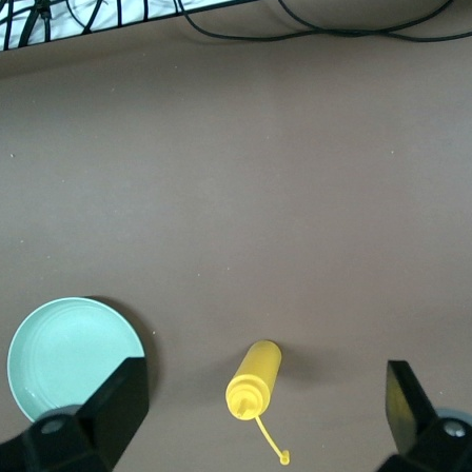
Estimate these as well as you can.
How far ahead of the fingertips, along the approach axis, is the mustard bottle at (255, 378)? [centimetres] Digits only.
25.8
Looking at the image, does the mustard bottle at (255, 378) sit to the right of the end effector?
Nope
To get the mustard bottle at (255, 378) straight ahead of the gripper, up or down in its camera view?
down
